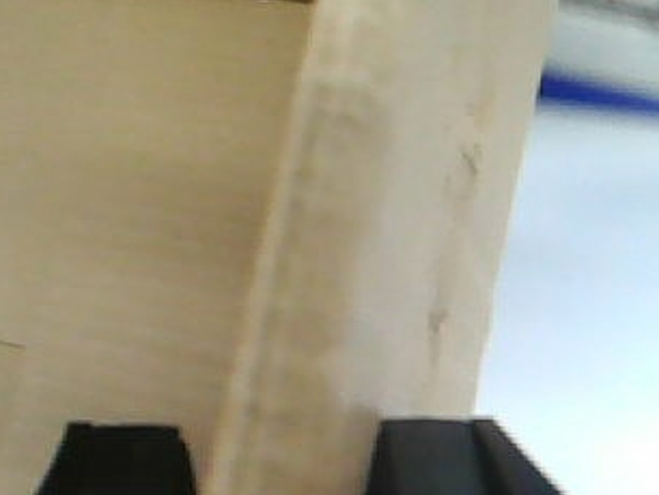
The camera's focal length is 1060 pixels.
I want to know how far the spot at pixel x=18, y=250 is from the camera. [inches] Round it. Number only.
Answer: 14
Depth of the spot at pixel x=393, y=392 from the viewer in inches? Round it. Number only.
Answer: 4
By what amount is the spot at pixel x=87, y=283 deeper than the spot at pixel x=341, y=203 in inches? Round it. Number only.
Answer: 10
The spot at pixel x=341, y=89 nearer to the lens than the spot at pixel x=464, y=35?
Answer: yes
